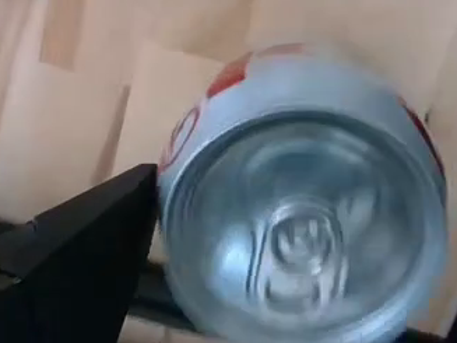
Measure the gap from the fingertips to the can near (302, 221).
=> Measured at the fingertips, my distance to the can near (302, 221) is 0.8 in.
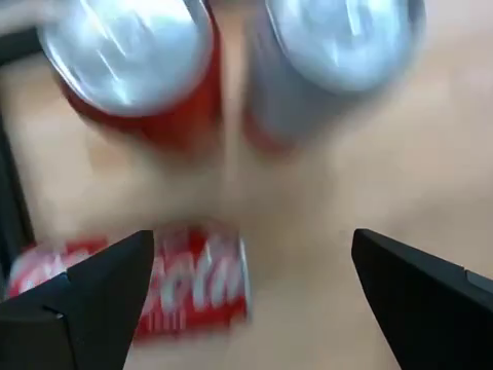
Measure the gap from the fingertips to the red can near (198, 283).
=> Measured at the fingertips, my distance to the red can near (198, 283) is 2.6 in.
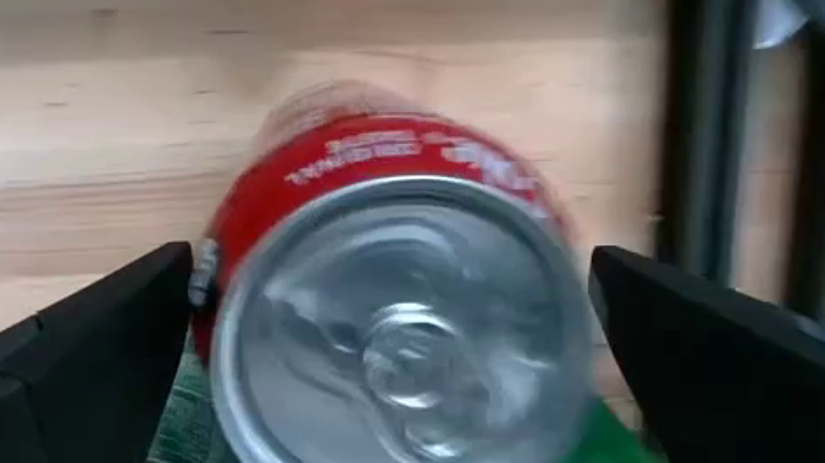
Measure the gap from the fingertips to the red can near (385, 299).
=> Measured at the fingertips, my distance to the red can near (385, 299) is 0.8 in.
